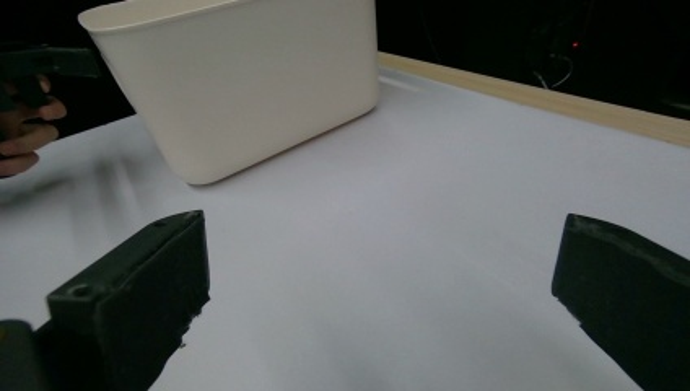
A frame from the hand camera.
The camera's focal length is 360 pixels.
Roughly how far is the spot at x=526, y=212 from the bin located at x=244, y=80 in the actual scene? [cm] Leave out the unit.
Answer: 24.8
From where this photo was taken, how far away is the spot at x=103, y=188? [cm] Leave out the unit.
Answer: 36.7
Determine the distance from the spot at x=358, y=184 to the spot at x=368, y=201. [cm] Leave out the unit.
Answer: 2.5
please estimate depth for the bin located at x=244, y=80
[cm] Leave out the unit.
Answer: 30.3
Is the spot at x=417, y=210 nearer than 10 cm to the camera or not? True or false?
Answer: False.
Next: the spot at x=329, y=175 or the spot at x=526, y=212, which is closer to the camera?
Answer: spot at x=526, y=212
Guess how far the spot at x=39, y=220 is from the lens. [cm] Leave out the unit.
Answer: 33.8
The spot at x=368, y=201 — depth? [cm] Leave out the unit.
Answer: 29.1
